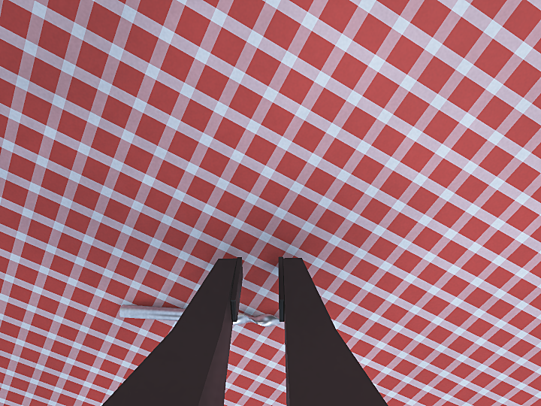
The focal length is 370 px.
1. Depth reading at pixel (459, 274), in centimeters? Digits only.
12
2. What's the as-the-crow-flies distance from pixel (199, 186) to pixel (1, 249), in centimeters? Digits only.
7
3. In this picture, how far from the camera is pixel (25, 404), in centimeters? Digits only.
16
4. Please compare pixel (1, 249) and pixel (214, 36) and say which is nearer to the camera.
pixel (214, 36)
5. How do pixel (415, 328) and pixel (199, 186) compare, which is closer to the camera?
pixel (199, 186)
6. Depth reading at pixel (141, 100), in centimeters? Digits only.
10
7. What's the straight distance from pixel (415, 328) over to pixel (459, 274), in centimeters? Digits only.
3
